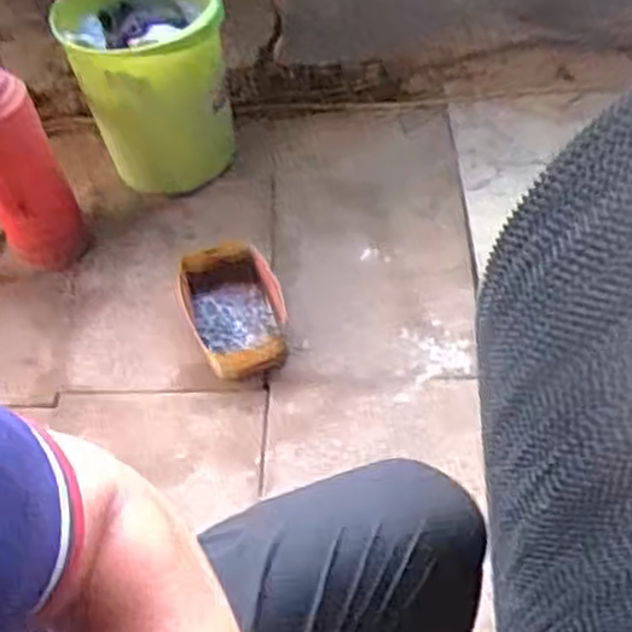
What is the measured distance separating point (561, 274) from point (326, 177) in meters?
0.844

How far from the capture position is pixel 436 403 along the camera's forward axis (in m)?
1.093

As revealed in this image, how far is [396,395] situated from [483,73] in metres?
0.581

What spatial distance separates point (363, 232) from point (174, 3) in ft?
1.334

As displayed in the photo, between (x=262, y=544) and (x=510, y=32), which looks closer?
(x=262, y=544)

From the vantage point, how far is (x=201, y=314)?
3.831 ft

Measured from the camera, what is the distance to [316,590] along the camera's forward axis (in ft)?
2.061

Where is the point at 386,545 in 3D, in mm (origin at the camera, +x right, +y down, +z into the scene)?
(49, 162, 626)

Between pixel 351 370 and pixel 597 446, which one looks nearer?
pixel 597 446

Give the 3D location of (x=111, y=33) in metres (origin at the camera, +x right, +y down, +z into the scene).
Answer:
(-0.267, -0.369, 1.153)

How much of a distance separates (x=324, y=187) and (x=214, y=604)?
98.5 cm

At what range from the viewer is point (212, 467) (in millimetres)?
1074

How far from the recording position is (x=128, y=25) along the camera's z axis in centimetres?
113.6

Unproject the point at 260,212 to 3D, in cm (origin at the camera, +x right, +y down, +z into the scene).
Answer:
(-7.9, -14.8, 125.9)

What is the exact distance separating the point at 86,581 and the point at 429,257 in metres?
0.899

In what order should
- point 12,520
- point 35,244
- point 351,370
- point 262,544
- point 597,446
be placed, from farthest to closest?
point 35,244
point 351,370
point 262,544
point 597,446
point 12,520

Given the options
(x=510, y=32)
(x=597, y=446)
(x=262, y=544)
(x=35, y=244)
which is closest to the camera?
(x=597, y=446)

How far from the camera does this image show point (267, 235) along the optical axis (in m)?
1.257

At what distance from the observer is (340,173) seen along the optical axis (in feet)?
4.439

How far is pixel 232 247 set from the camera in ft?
3.928

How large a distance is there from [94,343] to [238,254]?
22.8 centimetres

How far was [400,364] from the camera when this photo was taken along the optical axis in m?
1.131
